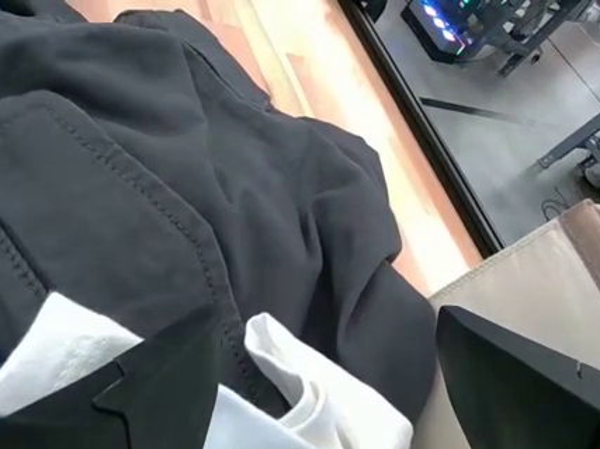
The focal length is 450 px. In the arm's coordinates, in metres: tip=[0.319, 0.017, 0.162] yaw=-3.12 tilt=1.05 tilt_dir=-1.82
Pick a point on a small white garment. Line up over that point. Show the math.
Small white garment: pixel (307, 407)
Where the gripper would land: (273, 381)
Offset right in the picture: about 0.006 m
Offset up in the picture: about -0.010 m
Picture right, in the arm's axes = (cos(yaw), sin(yaw)) = (cos(-3.12), sin(-3.12)) = (-1.000, -0.022)
Picture up, in the arm's axes = (-sin(yaw), cos(yaw)) = (0.022, -1.000)
Move = offset right * picture right + offset up * picture up = 0.006 * (-1.000, -0.022) + (-0.010) * (0.022, -1.000) = (-0.006, 0.010) m
Target = tip + move = (0.319, 0.017) + (-0.006, 0.010) = (0.313, 0.027) m
Distance to move = sqrt((-0.006)^2 + 0.010^2) = 0.012 m
Lined up to begin with (within 0.02 m)? 0.012 < 0.02, so yes
